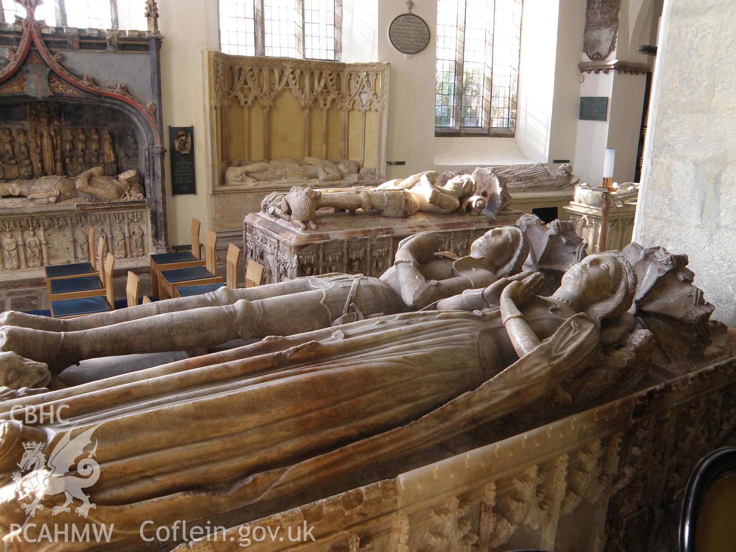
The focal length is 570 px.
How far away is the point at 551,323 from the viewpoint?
2.34 metres

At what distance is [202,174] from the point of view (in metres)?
7.65

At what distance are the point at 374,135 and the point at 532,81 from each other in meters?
3.91

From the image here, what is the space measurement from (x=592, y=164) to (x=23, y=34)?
918 centimetres

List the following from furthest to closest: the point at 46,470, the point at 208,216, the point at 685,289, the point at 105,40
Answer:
the point at 208,216
the point at 105,40
the point at 685,289
the point at 46,470

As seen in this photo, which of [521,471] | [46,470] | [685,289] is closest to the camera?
[46,470]

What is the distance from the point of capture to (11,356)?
1.81 m

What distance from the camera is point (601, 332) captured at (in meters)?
2.47

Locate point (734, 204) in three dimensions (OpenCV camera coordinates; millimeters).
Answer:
(1943, -377, 3016)

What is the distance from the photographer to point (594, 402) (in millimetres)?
2275

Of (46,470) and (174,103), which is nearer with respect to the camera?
(46,470)

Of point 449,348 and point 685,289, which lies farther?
point 685,289

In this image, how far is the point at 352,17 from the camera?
345 inches

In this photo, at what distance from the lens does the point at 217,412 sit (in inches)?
66.1

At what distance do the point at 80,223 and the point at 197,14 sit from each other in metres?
3.01

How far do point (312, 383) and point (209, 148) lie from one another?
20.9 ft

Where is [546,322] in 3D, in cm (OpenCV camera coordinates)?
(73, 19, 233)

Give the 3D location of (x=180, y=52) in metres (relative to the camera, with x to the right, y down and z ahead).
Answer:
(-2.37, -2.83, 7.19)

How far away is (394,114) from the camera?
9.00m

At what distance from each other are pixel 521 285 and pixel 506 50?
972cm

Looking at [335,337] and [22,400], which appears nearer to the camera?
[22,400]

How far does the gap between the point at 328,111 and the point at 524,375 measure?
7.48 metres

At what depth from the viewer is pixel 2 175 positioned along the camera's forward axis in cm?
699
